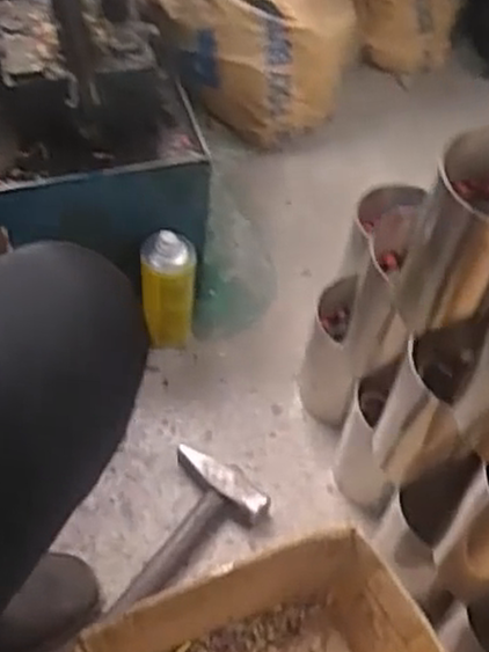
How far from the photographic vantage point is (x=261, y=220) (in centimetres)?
124.6

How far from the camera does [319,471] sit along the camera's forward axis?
40.17 inches

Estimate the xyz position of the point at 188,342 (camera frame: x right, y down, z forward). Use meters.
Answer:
(-0.075, 0.022, 1.122)

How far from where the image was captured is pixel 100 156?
3.077ft

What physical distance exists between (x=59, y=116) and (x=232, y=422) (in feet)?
1.331

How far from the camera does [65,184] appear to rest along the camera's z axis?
3.039 ft

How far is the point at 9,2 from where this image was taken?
3.098 feet

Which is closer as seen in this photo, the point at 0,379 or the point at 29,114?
the point at 0,379

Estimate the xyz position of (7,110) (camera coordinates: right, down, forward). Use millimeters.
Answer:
(-259, -234, 935)

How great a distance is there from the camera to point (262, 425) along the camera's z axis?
1.045 metres

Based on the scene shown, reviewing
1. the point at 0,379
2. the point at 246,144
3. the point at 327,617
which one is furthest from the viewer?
the point at 246,144

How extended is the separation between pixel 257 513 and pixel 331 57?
68.4 centimetres

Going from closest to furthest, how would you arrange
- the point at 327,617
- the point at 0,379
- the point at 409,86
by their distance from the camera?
the point at 0,379, the point at 327,617, the point at 409,86

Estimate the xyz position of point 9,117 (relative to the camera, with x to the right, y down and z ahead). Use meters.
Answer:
(-0.257, -0.227, 0.935)

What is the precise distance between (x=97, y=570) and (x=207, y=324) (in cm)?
35.5

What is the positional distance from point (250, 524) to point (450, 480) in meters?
0.251

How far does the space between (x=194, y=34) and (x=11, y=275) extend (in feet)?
2.615

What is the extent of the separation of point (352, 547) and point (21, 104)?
575 millimetres

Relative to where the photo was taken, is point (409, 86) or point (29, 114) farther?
point (409, 86)

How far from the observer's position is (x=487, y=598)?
2.493 feet

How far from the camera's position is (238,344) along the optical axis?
111.7 cm

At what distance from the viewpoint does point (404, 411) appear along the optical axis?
83.6cm

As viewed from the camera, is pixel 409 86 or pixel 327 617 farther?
pixel 409 86
